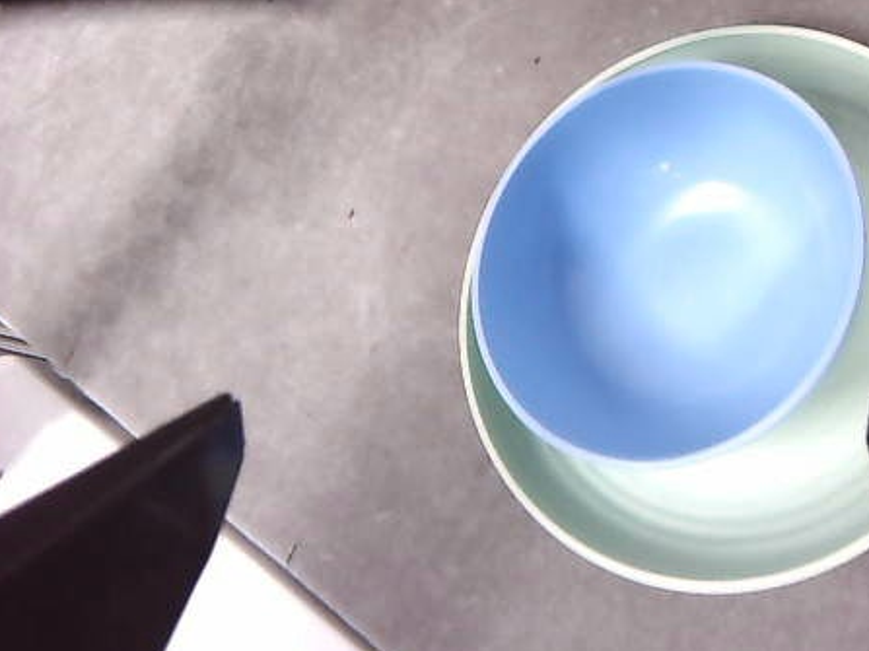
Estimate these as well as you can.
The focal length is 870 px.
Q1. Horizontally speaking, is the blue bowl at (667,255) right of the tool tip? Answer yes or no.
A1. yes

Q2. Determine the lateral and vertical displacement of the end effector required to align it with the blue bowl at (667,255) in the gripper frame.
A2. right: 4.3 centimetres and down: 6.9 centimetres

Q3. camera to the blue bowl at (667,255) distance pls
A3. 34.3 centimetres

